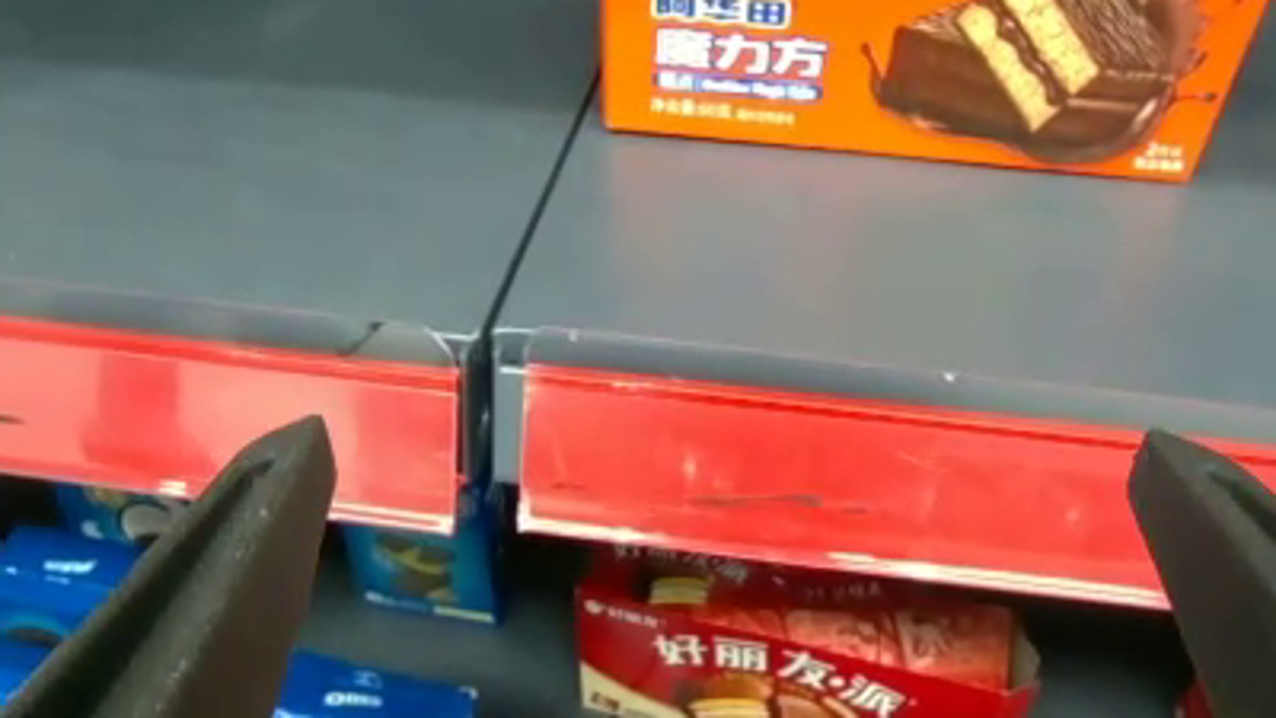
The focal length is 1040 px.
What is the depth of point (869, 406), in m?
0.206
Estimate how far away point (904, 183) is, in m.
0.264
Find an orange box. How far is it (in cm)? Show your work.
Position in the image: (993, 39)
Opposite edges: (607, 47), (1245, 47)
Size in the image = 1245 − 607 = 638 px
True size ≈ 15.2 cm
Distance from the camera = focal length × true size ÷ size in the image = 1040 × 15.2 ÷ 638 = 24.8 cm
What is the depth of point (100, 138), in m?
0.277
